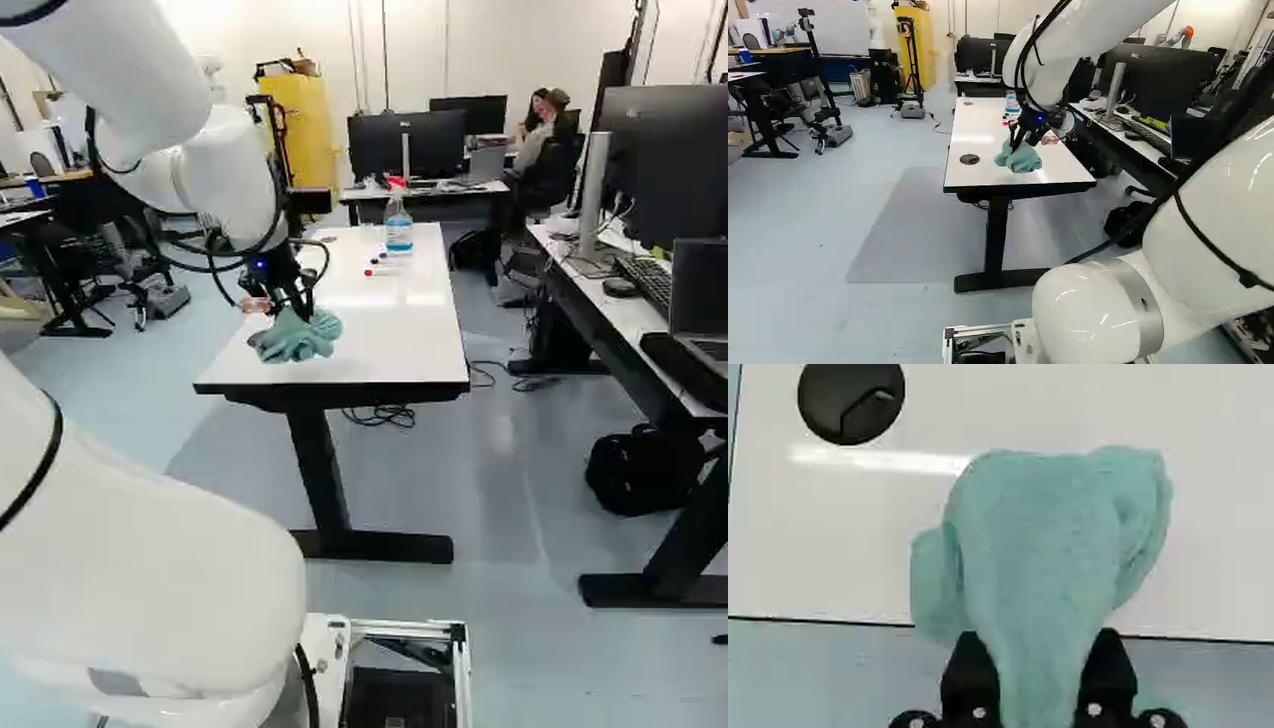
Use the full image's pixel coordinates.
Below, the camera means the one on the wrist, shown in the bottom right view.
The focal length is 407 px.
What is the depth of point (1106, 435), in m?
0.318
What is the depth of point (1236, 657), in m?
1.041
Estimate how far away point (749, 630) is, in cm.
107.5
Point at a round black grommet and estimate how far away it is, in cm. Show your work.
Position in the image: (852, 392)
Edge pixels: (797, 392), (904, 392)
Size in the image = 904 - 797 = 107 px
Physical size ≈ 9.0 cm
Depth = focal length * physical size / size in the image = 407 * 9.0 / 107 = 34.2 cm
